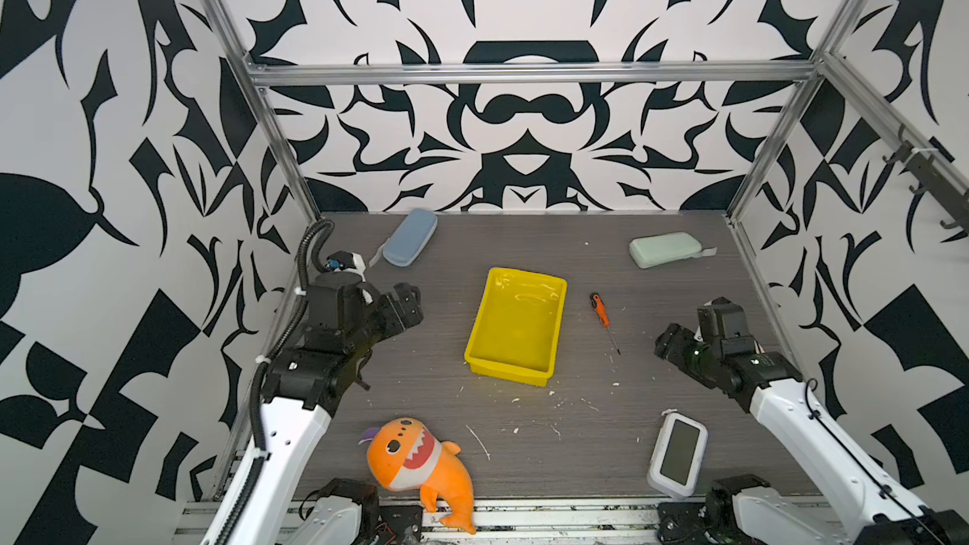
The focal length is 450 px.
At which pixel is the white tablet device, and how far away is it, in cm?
(680, 444), 80.3 cm
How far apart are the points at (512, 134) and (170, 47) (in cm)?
67.8
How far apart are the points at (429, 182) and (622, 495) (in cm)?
85.7
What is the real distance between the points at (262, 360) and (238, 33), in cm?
73.7
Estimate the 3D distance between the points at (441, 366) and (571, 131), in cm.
63.3
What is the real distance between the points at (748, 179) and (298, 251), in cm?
112.4
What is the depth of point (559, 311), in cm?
95.5
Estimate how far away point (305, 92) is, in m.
1.006
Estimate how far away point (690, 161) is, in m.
1.157
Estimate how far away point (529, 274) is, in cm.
102.7
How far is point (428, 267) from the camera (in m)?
1.140
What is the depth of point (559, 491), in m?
0.793
